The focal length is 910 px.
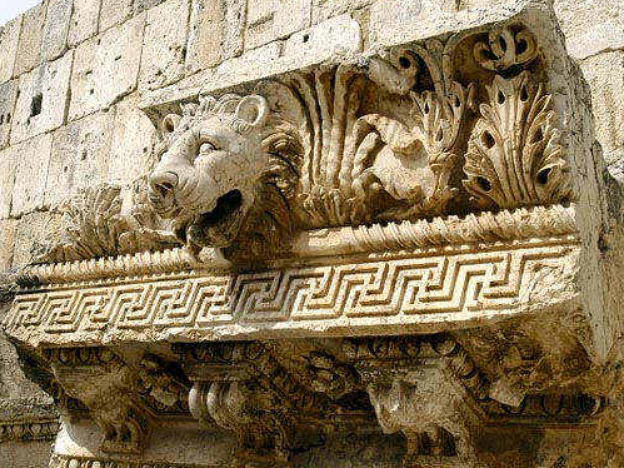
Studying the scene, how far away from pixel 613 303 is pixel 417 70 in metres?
0.67

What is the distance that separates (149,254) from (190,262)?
0.61 feet

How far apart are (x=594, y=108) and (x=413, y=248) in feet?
5.21

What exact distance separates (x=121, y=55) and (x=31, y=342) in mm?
3507

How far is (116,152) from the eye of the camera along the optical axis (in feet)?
18.4

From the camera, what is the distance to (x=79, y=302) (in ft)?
8.69

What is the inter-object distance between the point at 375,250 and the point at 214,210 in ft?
1.38

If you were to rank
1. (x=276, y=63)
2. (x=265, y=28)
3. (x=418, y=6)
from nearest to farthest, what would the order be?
(x=276, y=63), (x=418, y=6), (x=265, y=28)

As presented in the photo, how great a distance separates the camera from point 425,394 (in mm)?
1943

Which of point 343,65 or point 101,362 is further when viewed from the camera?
point 101,362

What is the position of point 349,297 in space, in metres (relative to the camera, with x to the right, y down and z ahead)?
(0.08, 0.14, 2.02)

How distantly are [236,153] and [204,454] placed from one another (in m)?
0.90

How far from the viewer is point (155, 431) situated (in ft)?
8.92

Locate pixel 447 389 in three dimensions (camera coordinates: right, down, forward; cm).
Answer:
(29, 33, 195)

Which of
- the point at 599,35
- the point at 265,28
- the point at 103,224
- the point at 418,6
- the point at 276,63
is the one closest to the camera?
the point at 276,63

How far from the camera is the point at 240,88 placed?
2263mm

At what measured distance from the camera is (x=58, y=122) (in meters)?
6.29

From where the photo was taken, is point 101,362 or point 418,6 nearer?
point 101,362

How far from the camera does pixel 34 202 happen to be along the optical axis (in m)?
6.38

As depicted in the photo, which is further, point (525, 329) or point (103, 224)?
point (103, 224)

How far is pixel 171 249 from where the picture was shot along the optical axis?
2463 millimetres

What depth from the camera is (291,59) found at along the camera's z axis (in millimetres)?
2237

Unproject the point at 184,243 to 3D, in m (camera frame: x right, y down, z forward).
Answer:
(-0.32, 0.02, 2.30)
